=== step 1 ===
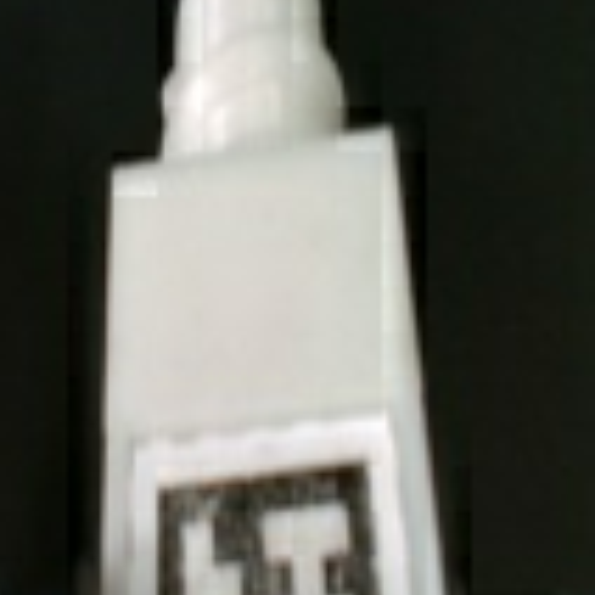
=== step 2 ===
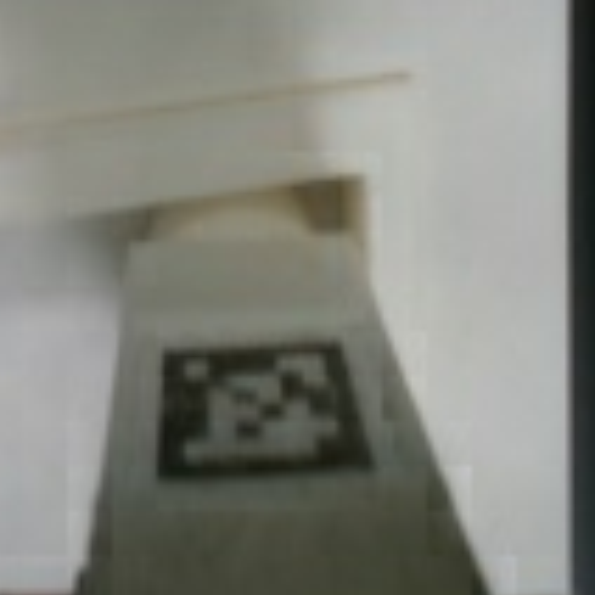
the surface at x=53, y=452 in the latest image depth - 6.1 in
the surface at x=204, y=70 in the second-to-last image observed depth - 3.8 in
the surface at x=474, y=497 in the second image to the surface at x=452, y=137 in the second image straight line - 1.2 in
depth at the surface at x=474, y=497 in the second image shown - 5.2 in
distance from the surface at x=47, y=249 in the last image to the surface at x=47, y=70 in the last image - 1.4 in
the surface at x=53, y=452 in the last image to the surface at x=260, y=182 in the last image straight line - 2.2 in
